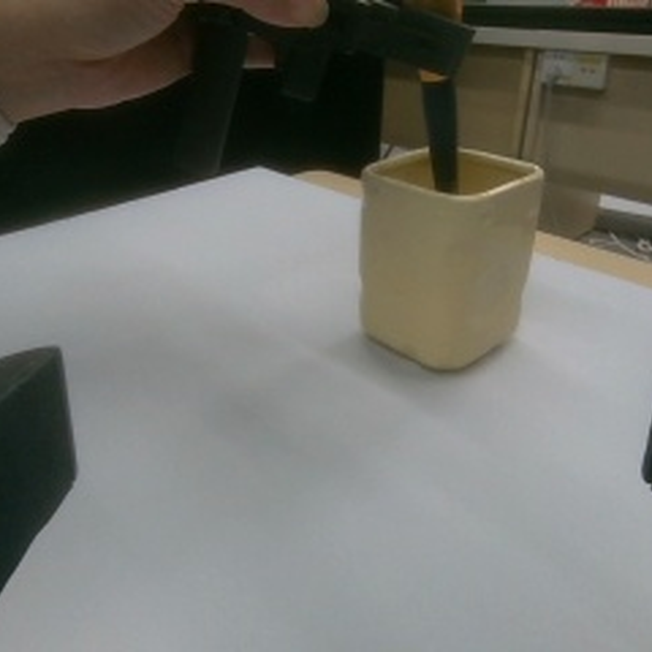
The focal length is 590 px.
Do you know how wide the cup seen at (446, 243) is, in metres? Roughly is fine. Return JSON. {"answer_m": 0.09}
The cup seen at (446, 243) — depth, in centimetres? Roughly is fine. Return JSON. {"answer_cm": 30}
